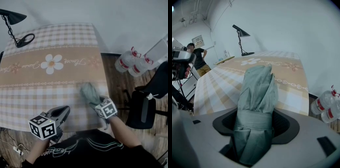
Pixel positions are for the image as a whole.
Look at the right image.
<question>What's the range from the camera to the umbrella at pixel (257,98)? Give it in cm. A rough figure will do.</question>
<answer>7 centimetres.</answer>
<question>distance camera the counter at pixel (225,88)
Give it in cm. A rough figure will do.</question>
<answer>20 centimetres.</answer>
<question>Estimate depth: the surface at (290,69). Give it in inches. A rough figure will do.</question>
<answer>9 inches.</answer>
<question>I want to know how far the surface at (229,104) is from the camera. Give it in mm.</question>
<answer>136 millimetres.</answer>
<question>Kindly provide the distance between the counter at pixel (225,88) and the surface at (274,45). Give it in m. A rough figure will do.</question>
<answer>0.88 metres.</answer>
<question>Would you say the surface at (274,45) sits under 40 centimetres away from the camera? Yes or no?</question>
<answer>No.</answer>
